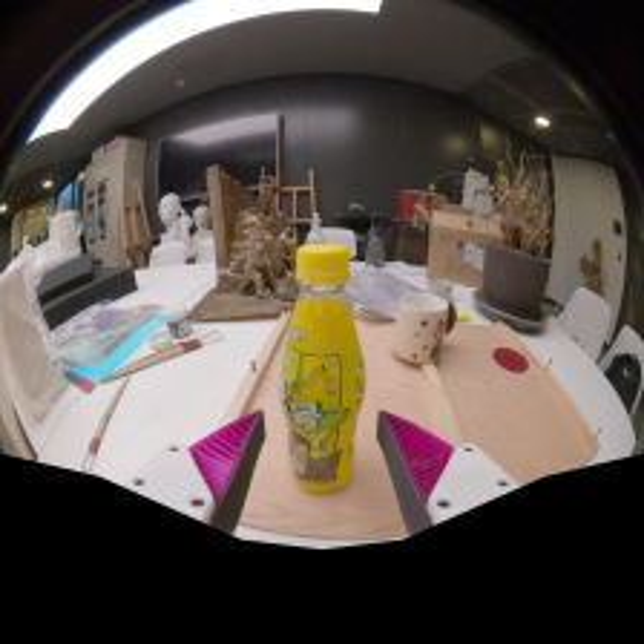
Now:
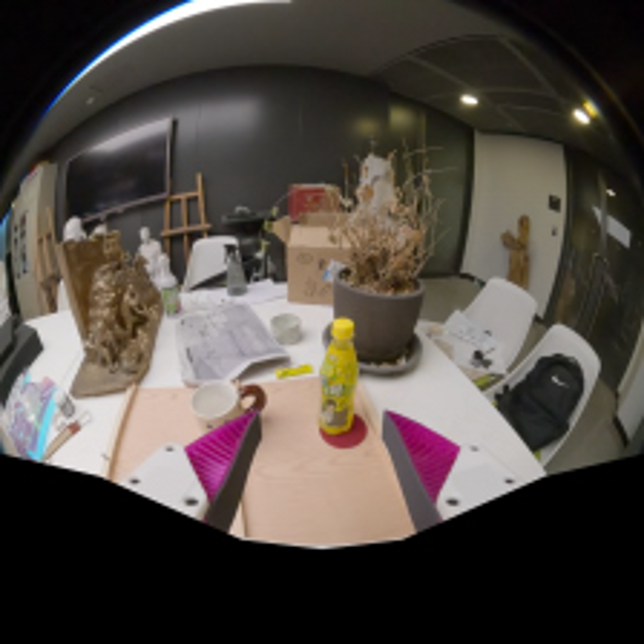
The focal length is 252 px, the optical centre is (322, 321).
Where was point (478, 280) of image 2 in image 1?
[558, 305]
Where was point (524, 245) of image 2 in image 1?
[598, 269]
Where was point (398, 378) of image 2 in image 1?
[534, 335]
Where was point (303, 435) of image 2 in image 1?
[482, 360]
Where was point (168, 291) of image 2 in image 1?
hidden
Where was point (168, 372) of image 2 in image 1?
hidden
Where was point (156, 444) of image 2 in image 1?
hidden
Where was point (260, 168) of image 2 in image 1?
[369, 172]
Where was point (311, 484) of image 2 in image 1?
[502, 395]
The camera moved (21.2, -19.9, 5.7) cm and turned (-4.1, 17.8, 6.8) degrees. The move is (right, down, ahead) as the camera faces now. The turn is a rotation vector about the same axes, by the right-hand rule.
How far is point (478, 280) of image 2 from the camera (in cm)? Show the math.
Same point in image 1: (558, 305)
Lens distortion: too large to triangulate
Depth ≈ 350.7 cm
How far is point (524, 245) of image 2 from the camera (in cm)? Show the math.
Same point in image 1: (598, 269)
Lens distortion: too large to triangulate
Depth ≈ 232.7 cm
